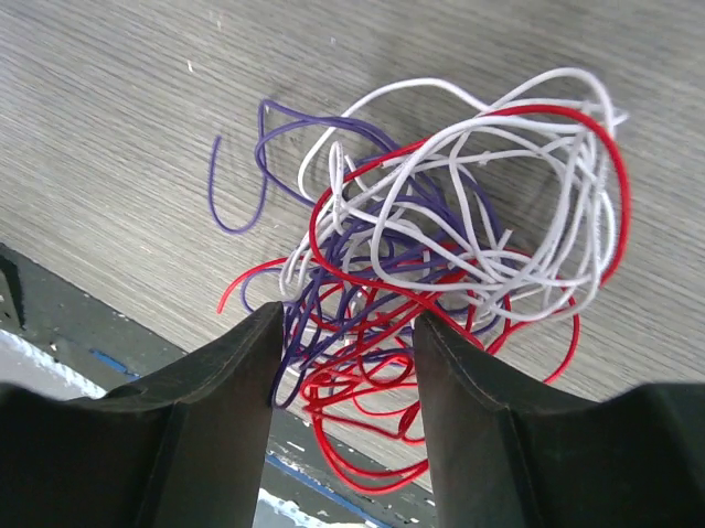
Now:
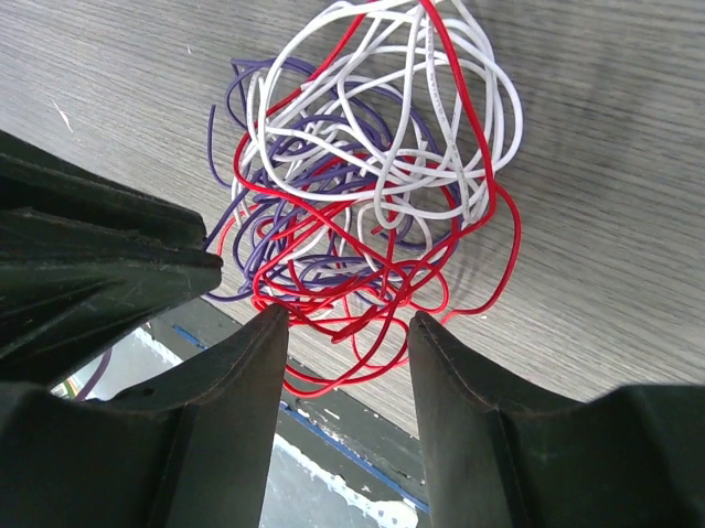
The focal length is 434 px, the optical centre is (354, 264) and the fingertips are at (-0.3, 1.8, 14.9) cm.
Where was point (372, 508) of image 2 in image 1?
out of view
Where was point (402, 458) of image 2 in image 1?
[370, 486]
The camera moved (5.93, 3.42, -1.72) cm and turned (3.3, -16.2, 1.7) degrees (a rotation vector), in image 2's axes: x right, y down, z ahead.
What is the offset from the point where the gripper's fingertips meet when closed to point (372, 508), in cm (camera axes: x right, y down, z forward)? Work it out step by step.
Match in image 1: out of view, so can't triangulate
Depth by eye ≈ 31.9 cm
Right of the camera ≈ 1.3 cm
Down from the camera ≈ 18.2 cm
Offset = (right, down, depth) - fingertips = (1.3, 18.2, 31.9) - (-0.3, 1.8, 14.9) = (1.6, 16.4, 17.0) cm
Between the fingers? no
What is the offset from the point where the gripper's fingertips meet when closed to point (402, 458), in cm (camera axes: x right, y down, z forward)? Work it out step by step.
Match in image 1: (370, 486)
Lens distortion: small
Without the rotation = (370, 486) rotated by (-3.3, 16.2, -1.7) degrees = (508, 530)
Shift in x = 508 - 402 = 106 px
Pixels from centre = 508 - 354 = 154 px
Depth = (focal length · move right - pixels from centre · move ahead) / shift = (434 · 5.93 - 154 · (-1.72)) / 106 = (2573.62 - (-264.88)) / 106 = 2838.5 / 106 = 26.8 cm
Right of the camera = (x - centre x) · depth / focal length = (402 - 354) · 26.8 / 434 = 3.0 cm
Down from the camera = (y - centre y) · depth / focal length = (458 - 264) · 26.8 / 434 = 12.0 cm
Offset = (right, down, depth) - fingertips = (3.0, 12.0, 26.8) - (-0.3, 1.8, 14.9) = (3.3, 10.2, 11.9) cm
Between the fingers? no
